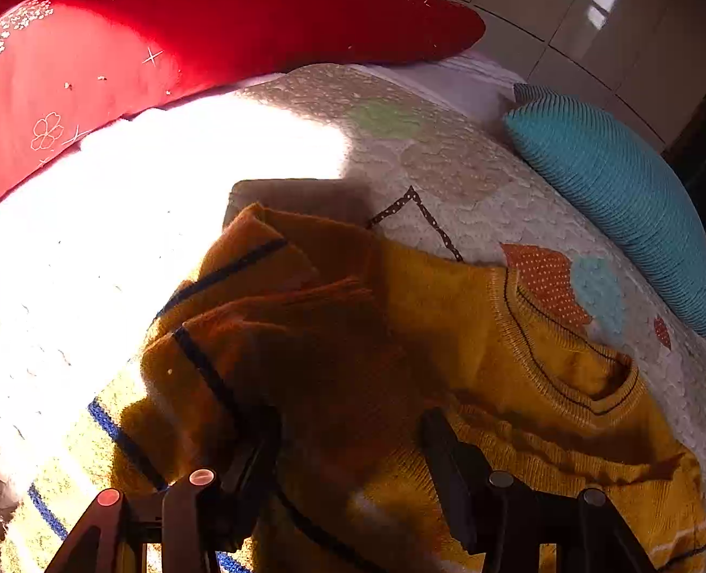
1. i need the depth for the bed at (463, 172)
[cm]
Approximately 26.7 centimetres.
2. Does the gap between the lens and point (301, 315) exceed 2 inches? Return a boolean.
True
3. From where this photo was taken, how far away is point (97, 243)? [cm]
Looks like 15.0 centimetres.
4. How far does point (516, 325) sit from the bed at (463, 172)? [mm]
Roughly 147 millimetres in a straight line.
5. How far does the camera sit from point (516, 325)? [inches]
Close to 7.4 inches.
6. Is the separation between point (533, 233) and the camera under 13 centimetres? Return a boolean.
False
